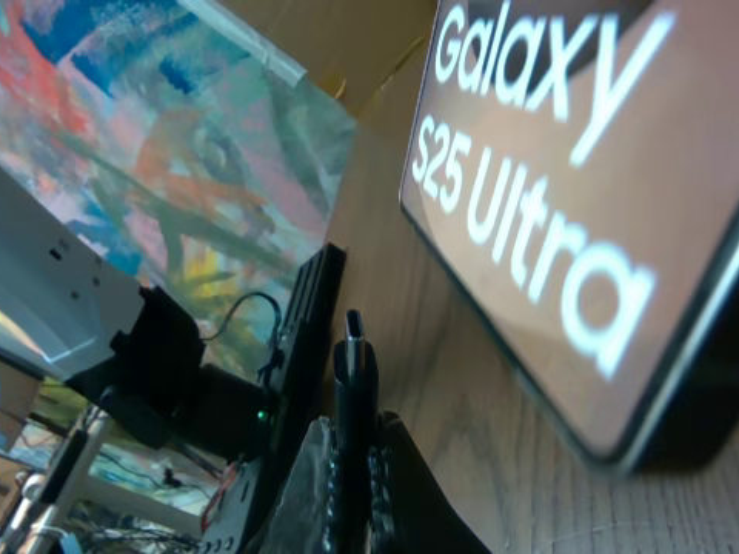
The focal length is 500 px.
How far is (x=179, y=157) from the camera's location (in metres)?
0.979

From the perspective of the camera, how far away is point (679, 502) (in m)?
0.166

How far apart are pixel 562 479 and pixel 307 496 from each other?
16.8 cm

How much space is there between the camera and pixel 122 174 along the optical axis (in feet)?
3.402

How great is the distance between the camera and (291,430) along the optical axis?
0.392 metres

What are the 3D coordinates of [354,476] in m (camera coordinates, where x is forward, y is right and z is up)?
(0.081, -0.002, -0.033)

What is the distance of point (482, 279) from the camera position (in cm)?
6.3

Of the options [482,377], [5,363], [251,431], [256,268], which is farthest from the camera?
[5,363]

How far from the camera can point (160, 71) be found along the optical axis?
841 mm

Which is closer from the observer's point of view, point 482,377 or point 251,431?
point 482,377

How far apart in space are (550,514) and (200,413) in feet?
0.840

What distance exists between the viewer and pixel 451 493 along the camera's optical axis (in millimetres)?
245

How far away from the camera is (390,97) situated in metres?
0.703

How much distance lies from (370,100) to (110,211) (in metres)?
0.703

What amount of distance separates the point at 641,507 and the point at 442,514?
14.8 centimetres

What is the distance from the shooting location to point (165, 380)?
347mm

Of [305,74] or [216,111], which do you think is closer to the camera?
[305,74]

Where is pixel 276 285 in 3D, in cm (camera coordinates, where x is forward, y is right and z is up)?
(123.3, -23.3, -2.1)

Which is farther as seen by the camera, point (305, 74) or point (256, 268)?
point (256, 268)

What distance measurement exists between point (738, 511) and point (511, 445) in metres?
0.089

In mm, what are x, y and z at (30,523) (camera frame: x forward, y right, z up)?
(1265, -899, -655)

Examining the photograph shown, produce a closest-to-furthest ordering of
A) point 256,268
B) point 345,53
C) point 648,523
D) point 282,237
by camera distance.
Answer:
point 648,523
point 345,53
point 282,237
point 256,268

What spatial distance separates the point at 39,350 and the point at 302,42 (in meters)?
0.620
